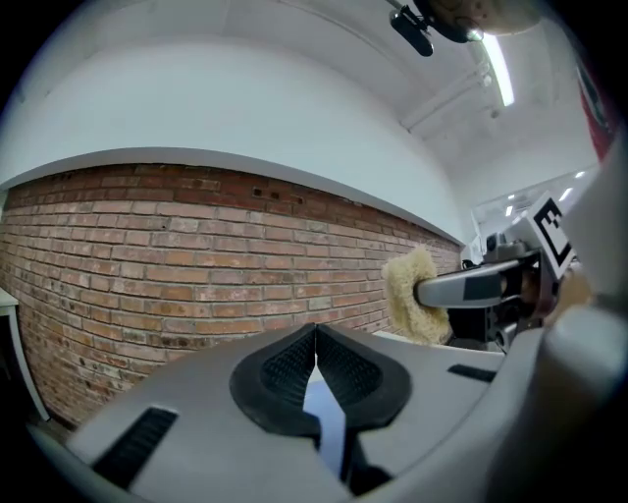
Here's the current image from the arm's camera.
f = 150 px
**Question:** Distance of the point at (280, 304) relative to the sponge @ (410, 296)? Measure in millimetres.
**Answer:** ~516 millimeters

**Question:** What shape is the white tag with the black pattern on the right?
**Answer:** Square

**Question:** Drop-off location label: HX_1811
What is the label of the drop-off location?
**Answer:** HX_1811

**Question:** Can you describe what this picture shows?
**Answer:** A wide-angle view from a robot's wrist shows black gripper fingers in front, a brick wall with white above it, and another gripper on the right by a fuzzy, pale yellow object.

